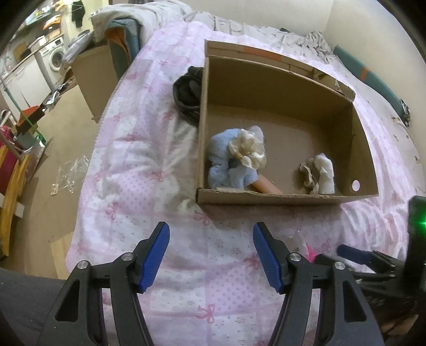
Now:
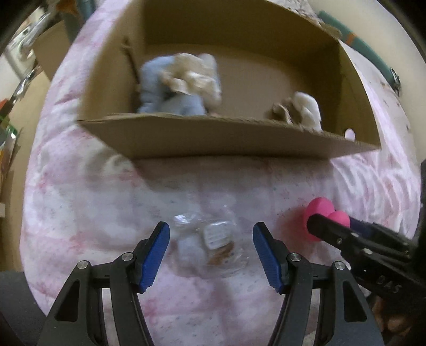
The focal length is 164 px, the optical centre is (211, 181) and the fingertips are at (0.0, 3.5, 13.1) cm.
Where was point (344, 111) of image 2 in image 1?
[353, 165]
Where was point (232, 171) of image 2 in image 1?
[271, 217]
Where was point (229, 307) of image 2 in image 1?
[264, 310]
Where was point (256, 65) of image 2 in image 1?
[289, 129]
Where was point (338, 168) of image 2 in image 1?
[346, 211]
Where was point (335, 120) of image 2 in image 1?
[345, 172]
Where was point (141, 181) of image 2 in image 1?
[209, 221]
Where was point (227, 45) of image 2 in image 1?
[269, 110]
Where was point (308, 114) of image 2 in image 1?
[325, 173]
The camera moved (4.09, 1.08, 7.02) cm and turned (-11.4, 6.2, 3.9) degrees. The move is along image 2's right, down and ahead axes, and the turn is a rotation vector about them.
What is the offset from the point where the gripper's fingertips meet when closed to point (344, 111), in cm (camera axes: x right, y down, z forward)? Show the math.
Match in image 1: (353, 165)
Lens distortion: too large to triangulate
Depth by eye ≈ 16.2 cm
Right of the camera ≈ 19.3 cm
Down from the camera ≈ -10.0 cm
Offset = (right, down, depth) − fingertips = (19.3, -10.0, 16.2) − (0.0, 3.5, 13.1) = (19.3, -13.5, 3.1) cm
Between the fingers? no
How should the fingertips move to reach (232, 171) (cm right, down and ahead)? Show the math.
Match in image 1: (271, 217)
Lens distortion: too large to triangulate
Depth by eye ≈ 15.6 cm
Right of the camera = (x − centre x) × depth / focal length = (232 − 211) × 15.6 / 164 = 2.0 cm
Down from the camera = (y − centre y) × depth / focal length = (171 − 181) × 15.6 / 164 = -1.0 cm
Offset = (right, down, depth) − fingertips = (2.0, -1.0, 15.6) − (0.0, 3.5, 13.1) = (2.0, -4.5, 2.5) cm
Between the fingers? no
